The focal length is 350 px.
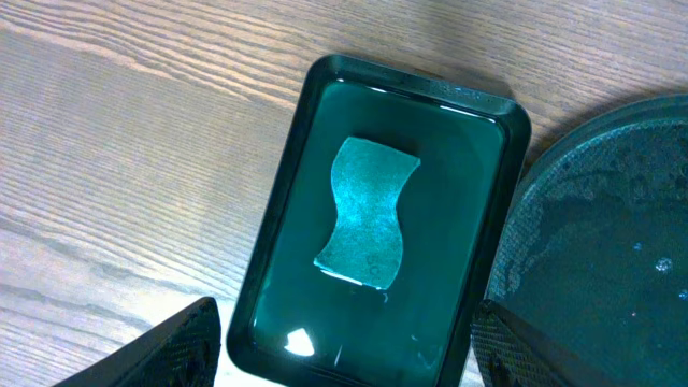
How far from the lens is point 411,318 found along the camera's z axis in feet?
1.012

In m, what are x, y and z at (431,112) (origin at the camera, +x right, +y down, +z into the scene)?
(0.077, -0.074, 0.317)

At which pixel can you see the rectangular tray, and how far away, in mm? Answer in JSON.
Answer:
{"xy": [486, 119], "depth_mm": 311}

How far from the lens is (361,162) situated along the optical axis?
29.1 centimetres

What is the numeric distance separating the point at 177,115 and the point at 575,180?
37.2 centimetres

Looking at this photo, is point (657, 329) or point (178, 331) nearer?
point (178, 331)

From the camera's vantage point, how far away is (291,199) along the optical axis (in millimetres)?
322

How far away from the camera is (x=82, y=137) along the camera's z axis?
0.343 metres

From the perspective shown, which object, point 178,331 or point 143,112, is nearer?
point 178,331

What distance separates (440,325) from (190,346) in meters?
0.267

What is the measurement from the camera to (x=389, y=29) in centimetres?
32.9

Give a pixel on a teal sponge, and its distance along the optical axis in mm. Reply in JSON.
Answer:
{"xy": [368, 213], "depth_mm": 290}

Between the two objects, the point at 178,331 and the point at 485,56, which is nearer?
the point at 178,331

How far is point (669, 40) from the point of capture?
31.2cm

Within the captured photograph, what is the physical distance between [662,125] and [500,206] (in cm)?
15.9

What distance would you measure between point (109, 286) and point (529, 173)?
0.404 m

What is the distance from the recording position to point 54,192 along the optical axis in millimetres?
341

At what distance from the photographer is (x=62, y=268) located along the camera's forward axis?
13.23 inches

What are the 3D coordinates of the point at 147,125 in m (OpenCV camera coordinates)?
(-0.195, -0.067, 0.339)
